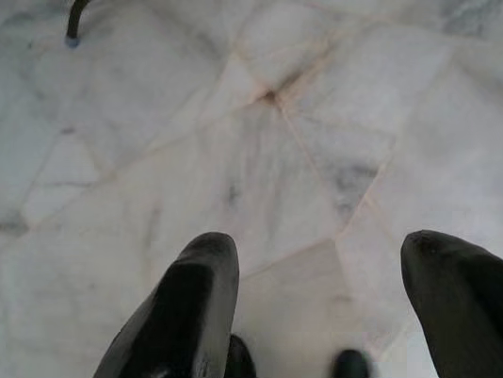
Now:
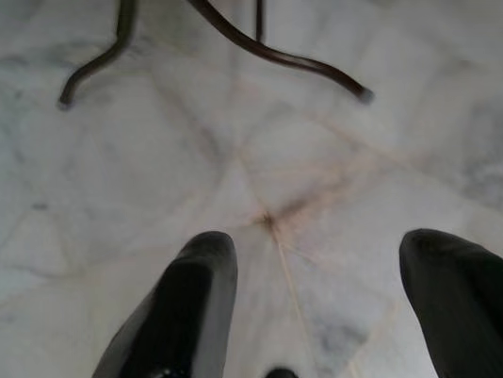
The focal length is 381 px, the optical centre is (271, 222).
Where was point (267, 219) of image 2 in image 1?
[268, 93]
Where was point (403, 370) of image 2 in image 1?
[413, 190]
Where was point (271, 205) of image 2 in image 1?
[270, 81]
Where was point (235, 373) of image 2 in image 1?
[263, 225]
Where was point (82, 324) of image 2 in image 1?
[121, 217]
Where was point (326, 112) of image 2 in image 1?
out of view
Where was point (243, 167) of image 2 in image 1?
[240, 56]
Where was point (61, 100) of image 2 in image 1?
[69, 35]
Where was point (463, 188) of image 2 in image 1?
[445, 29]
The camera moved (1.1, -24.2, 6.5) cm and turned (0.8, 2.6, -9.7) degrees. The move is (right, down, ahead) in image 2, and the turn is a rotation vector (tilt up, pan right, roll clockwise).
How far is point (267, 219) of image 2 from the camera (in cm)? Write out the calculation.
In image 1: (268, 93)
Lens distortion: small
Corrected for the turn = (268, 93) rotated by (-0.8, -2.6, 9.7) degrees = (272, 99)
Disparity in y = 99 - 219 = -120 px
Pixels from centre = 99 - 222 = -123 px
Depth = (focal length * move down - pixels from centre * move ahead) / disparity = (381 * (-24.2) - (-123) * 6.5) / (-120) = (-9220.2 - (-799.5)) / (-120) = -8420.7 / (-120) = 70.2 cm
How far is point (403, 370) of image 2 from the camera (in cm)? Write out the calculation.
In image 1: (413, 190)
Lens distortion: small
Corrected for the turn = (413, 190) rotated by (-0.8, -2.6, 9.7) degrees = (396, 218)
Disparity in y = 218 - 370 = -152 px
Pixels from centre = 218 - 222 = -4 px
Depth = (focal length * move down - pixels from centre * move ahead) / disparity = (381 * (-24.2) - (-4) * 6.5) / (-152) = (-9220.2 - (-26)) / (-152) = -9194.2 / (-152) = 60.5 cm
